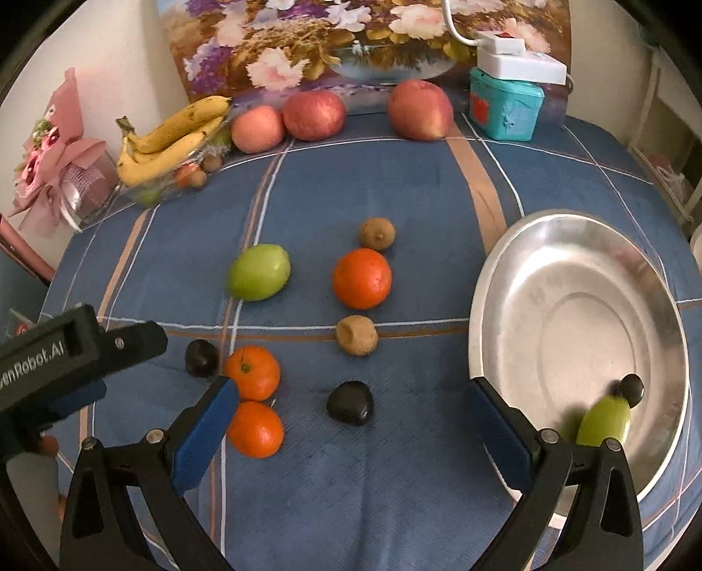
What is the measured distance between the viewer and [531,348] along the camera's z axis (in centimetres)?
14.6

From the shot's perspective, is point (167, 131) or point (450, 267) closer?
point (450, 267)

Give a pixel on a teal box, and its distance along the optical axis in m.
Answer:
(504,105), 0.201 m

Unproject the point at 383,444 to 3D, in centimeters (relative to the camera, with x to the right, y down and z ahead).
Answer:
(1.9, 8.2, 13.9)

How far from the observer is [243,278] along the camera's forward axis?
173 mm

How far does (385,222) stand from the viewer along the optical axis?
0.608ft

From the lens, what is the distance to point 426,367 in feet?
0.507

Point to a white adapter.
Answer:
(518, 62)

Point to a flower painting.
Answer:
(351, 39)

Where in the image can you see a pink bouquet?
[57,162]

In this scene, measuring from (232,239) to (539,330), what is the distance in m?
0.261

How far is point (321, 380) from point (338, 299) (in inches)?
2.20

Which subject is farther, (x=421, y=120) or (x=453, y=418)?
(x=421, y=120)

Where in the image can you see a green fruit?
(603, 422)

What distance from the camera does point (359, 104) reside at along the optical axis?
0.294m

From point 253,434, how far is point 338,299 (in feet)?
0.338

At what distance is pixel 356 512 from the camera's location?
12.2 centimetres

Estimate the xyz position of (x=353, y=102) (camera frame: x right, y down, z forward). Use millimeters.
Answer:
(5, -268, 291)

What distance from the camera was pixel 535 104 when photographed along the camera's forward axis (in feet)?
0.624

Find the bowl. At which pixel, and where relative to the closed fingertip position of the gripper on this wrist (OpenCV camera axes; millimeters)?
(518, 280), offset (116, -51, 32)

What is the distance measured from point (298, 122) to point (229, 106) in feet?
0.302

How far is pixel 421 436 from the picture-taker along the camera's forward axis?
0.137 m

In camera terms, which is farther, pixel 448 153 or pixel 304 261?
pixel 448 153
